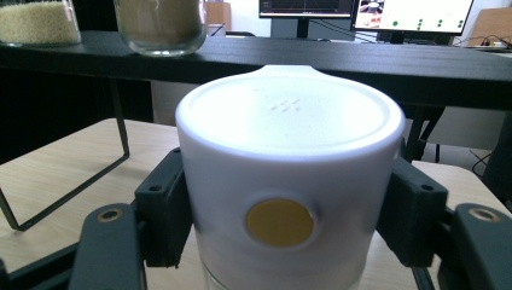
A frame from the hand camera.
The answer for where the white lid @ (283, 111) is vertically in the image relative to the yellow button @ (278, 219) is up.
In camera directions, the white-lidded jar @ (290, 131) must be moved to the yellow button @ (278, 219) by 0.3 cm to the left, 2.0 cm down and 0.1 cm back.
